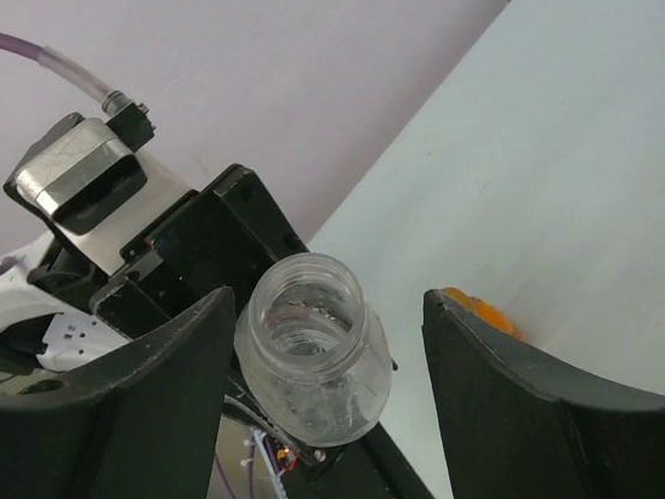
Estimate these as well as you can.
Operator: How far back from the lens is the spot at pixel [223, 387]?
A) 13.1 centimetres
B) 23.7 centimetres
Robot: A) 13.1 centimetres
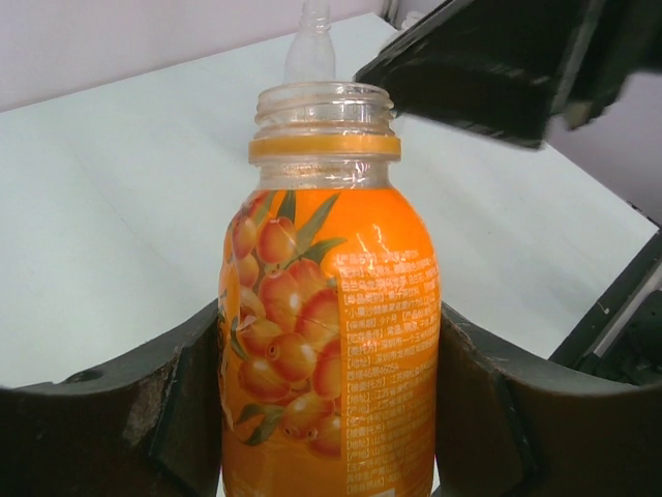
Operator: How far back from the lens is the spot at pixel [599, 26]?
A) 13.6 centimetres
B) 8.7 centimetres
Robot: A) 13.6 centimetres
